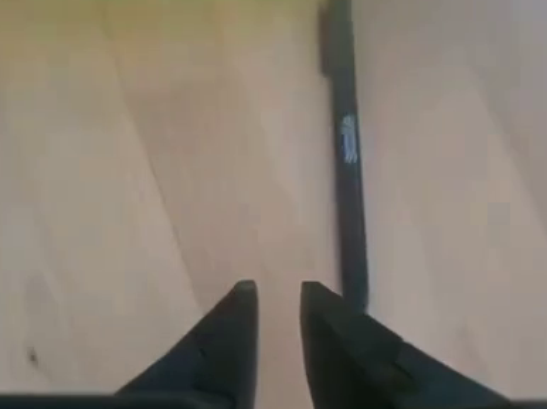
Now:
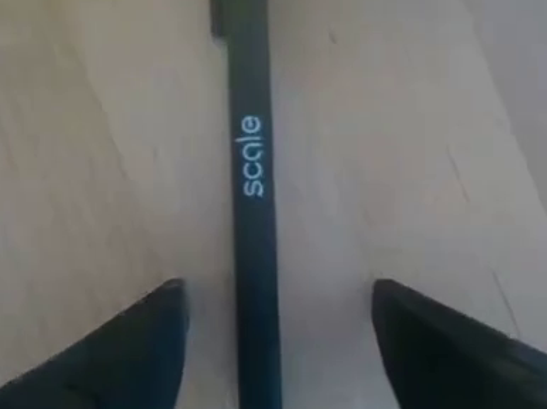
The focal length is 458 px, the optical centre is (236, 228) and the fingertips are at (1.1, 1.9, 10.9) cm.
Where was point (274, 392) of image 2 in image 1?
[368, 283]
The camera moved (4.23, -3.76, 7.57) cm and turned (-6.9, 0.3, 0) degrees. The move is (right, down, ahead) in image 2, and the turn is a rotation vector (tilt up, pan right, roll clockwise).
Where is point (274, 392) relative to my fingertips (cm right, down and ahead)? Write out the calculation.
In image 1: (368, 283)
Lens distortion: small
With the camera's turn undone = (368, 283) rotated by (6.9, -0.3, 0) degrees = (364, 228)
Shift in y = 228 − 392 = -164 px
Pixels from centre = 228 − 228 = 0 px
Depth = (focal length × move down − pixels from centre × move ahead) / shift = (458 × (-3.76) − 0 × 7.57) / (-164) = (-1722.08 − 0) / (-164) = -1722.08 / (-164) = 10.5 cm
Right of the camera = (x − centre x) × depth / focal length = (274 − 236) × 10.5 / 458 = 0.9 cm
Down from the camera = (y − centre y) × depth / focal length = (392 − 228) × 10.5 / 458 = 3.8 cm
Offset = (right, down, depth) − fingertips = (0.9, 3.8, 10.5) − (1.1, 1.9, 10.9) = (-0.2, 1.9, -0.4) cm
Between the fingers? maybe
